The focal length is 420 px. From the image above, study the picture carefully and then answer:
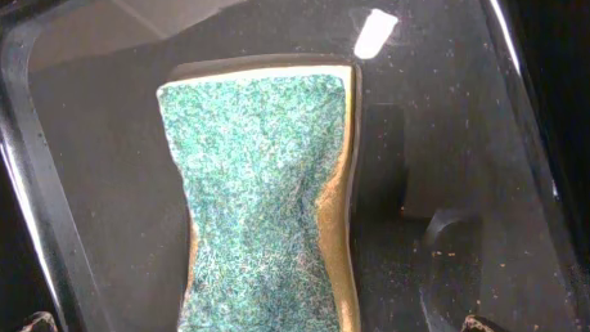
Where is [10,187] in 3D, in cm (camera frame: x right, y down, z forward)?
(-10.9, 0.8, 15.0)

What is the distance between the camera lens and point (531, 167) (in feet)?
0.43

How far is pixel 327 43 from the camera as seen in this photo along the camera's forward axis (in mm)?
137

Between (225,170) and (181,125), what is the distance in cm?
1.8

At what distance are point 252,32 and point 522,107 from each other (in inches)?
3.40

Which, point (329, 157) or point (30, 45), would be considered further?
point (30, 45)

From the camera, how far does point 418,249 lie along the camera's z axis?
13.7 centimetres

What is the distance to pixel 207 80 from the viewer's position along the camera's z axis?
118mm

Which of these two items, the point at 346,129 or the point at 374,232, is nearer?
the point at 346,129

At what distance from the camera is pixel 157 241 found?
149 mm

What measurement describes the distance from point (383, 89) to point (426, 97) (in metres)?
0.01

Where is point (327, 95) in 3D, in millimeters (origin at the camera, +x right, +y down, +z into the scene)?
(8, -19, 115)

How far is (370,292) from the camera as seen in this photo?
5.50 inches

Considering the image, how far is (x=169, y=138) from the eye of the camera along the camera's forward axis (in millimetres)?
120

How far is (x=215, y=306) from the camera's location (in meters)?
0.12

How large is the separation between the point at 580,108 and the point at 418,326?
0.257 feet

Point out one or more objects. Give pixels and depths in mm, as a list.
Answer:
- sponge (260, 212): 119 mm

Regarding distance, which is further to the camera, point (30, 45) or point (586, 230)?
point (30, 45)
